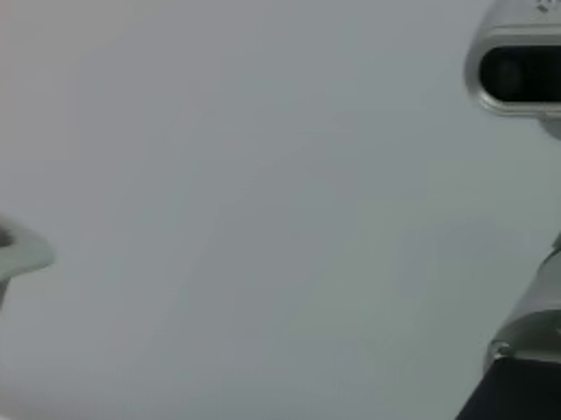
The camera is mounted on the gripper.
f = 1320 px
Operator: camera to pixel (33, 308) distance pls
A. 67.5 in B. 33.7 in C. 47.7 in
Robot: B. 33.7 in
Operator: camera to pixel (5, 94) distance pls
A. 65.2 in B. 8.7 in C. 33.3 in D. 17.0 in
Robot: C. 33.3 in
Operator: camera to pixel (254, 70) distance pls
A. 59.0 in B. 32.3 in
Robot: B. 32.3 in
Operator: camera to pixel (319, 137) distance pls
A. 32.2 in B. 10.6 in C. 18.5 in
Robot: A. 32.2 in
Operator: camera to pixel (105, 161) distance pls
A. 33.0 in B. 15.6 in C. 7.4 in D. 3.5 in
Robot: A. 33.0 in
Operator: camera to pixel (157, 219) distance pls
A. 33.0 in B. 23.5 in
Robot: A. 33.0 in
